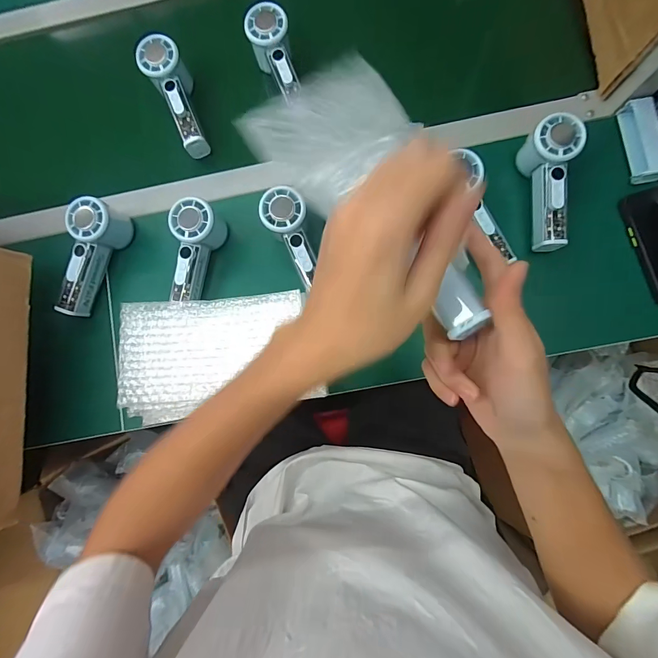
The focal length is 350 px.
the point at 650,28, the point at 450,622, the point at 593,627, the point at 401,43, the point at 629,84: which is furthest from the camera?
the point at 401,43

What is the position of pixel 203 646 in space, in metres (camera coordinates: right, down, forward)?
(-0.085, 0.215, 0.235)

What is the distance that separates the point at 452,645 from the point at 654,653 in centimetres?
15.1

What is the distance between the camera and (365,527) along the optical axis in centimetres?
36.8

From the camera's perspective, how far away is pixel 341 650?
0.22 m

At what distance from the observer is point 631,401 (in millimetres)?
779

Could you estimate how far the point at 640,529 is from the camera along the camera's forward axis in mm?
748

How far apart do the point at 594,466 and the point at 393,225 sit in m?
0.91

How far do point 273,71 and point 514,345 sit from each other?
1.587 feet

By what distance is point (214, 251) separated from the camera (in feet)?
1.56

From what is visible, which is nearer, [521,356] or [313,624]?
[521,356]

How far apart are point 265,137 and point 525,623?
40.9 cm

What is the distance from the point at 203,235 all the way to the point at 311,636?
408 mm

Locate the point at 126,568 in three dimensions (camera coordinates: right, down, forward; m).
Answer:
(-0.143, 0.170, 0.246)

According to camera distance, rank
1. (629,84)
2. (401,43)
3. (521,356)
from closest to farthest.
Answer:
(521,356) → (629,84) → (401,43)

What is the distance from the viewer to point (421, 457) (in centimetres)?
49.8

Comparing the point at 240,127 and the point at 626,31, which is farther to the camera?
the point at 626,31

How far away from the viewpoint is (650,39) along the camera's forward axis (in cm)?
38.7

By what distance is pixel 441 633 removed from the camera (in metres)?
0.23

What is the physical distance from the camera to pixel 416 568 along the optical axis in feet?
0.97

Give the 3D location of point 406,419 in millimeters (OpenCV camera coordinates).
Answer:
(126, 147, 564)

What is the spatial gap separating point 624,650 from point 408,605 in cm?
15.8

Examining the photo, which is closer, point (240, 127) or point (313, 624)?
point (313, 624)
